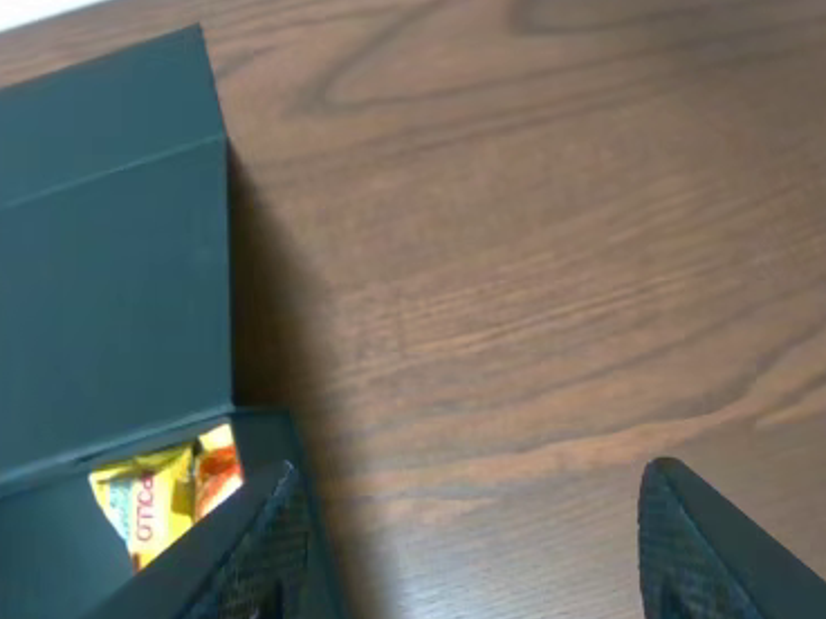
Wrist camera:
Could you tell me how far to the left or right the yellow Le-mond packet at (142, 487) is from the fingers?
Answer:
It comes to 16.2 cm left.
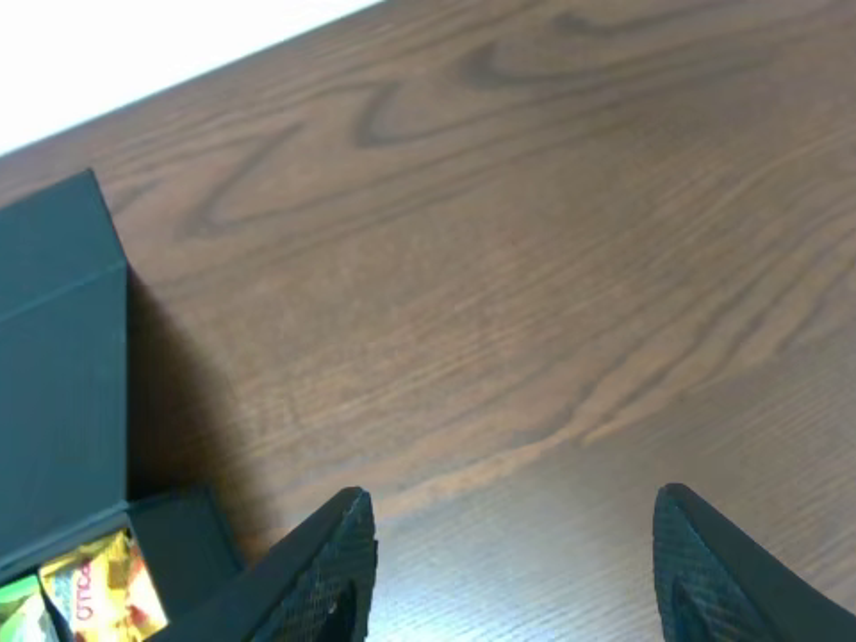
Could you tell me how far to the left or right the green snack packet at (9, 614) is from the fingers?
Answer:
It comes to 29.3 cm left.
